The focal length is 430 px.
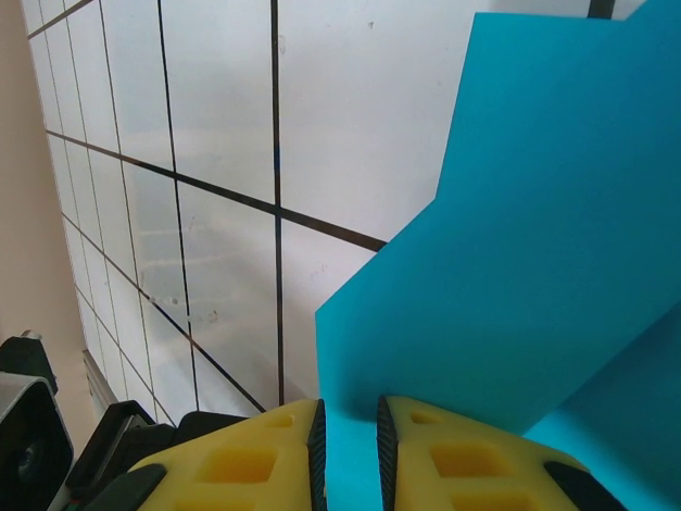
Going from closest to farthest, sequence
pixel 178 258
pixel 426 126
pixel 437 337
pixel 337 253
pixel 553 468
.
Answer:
1. pixel 553 468
2. pixel 437 337
3. pixel 426 126
4. pixel 337 253
5. pixel 178 258

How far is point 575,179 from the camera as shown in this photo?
0.07 metres

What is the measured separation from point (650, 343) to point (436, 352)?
1.45 inches

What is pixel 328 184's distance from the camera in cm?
13.5

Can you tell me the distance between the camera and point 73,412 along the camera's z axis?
66.7 centimetres

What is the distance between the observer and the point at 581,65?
6.6 centimetres

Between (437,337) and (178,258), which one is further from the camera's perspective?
(178,258)

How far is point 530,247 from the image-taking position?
0.07m

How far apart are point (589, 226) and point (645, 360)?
1.12 inches

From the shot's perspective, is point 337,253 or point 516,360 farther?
point 337,253

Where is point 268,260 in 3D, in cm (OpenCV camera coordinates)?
(-2.9, 0.2, 17.2)

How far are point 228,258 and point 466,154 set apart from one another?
0.455ft

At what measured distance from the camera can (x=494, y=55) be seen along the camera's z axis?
0.08 m

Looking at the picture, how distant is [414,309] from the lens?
0.276ft

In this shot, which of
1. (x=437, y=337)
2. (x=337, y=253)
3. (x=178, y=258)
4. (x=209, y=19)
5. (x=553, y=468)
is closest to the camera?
(x=553, y=468)

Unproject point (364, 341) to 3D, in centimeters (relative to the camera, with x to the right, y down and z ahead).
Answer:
(0.5, 1.8, 9.1)

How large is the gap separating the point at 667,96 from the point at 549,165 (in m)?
0.02

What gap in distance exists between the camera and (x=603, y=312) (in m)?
0.07

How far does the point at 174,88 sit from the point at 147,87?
39 millimetres

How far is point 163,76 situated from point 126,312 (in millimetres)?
240

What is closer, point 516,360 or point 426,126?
point 516,360

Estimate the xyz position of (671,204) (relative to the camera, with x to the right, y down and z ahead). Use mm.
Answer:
(47, -7, 60)

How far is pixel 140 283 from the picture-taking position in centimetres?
32.5
